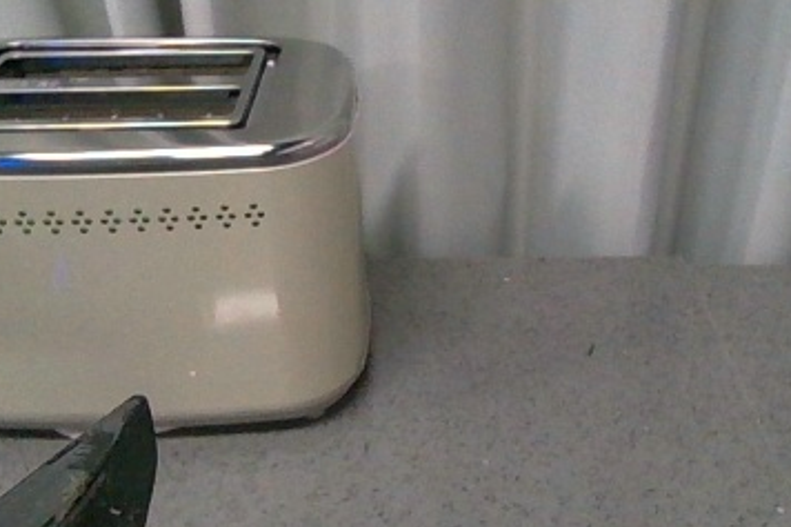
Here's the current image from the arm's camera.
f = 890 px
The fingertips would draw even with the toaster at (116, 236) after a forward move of 28.3 centimeters.
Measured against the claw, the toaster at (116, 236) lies left.
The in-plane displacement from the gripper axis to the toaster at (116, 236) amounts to 15.6 centimeters left and 14.6 centimeters down.
